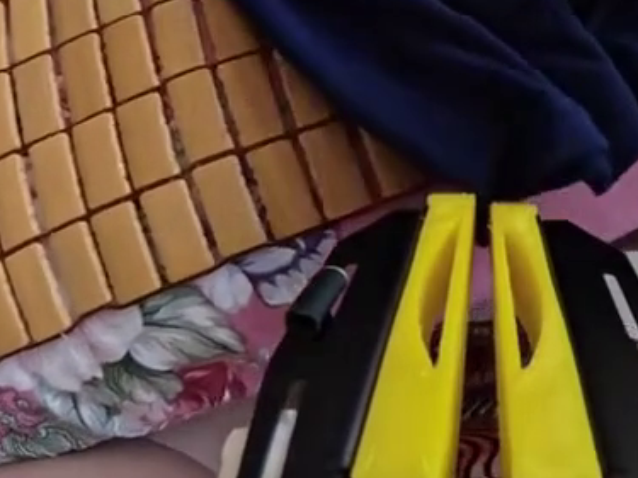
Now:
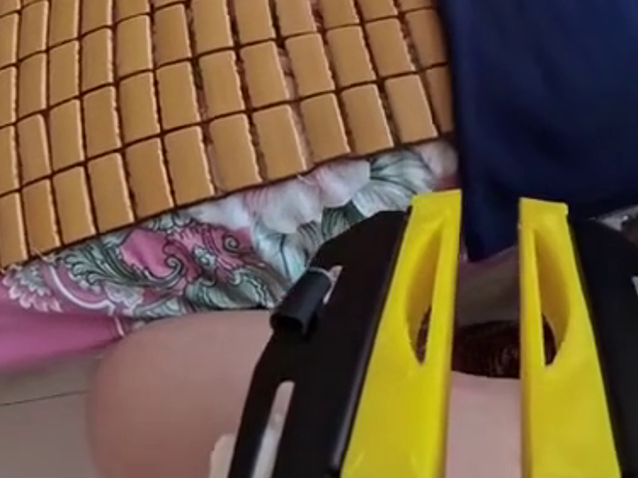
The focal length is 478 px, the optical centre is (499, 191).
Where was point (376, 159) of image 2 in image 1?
[148, 294]
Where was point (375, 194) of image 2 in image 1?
[157, 337]
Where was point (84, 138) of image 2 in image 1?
out of view
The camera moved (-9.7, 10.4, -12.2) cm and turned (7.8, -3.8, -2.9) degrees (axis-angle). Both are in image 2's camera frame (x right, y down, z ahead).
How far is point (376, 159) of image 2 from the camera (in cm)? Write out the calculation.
Match in image 1: (148, 294)
Lens distortion: too large to triangulate
Depth by eye ≈ 35.0 cm
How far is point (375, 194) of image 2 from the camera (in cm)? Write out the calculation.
Match in image 1: (157, 337)
Lens distortion: too large to triangulate
Depth by eye ≈ 35.1 cm
